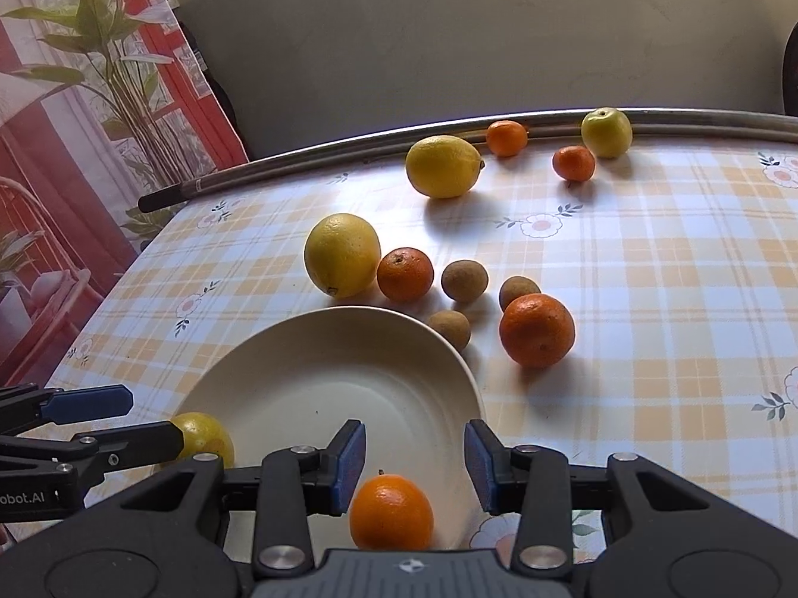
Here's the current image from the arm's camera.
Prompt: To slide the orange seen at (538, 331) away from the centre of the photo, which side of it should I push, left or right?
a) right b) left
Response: b

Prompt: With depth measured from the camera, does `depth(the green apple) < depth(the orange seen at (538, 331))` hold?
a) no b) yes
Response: a

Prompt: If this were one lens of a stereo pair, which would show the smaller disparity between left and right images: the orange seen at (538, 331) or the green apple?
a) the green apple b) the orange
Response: a

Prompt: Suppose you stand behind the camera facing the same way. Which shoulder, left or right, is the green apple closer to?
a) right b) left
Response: a

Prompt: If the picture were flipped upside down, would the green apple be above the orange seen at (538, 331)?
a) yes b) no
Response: b

